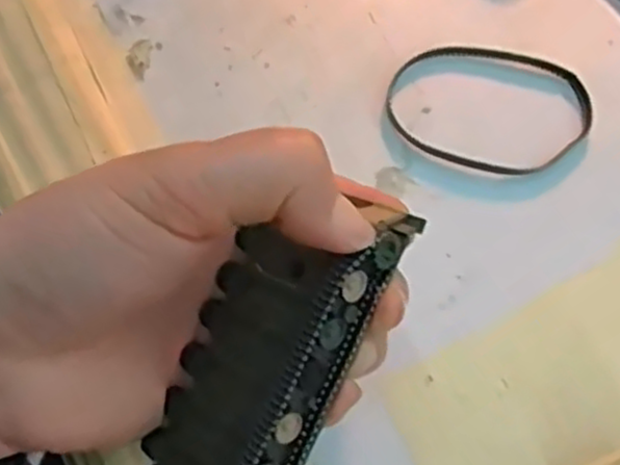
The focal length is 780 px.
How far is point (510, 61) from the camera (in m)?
0.269
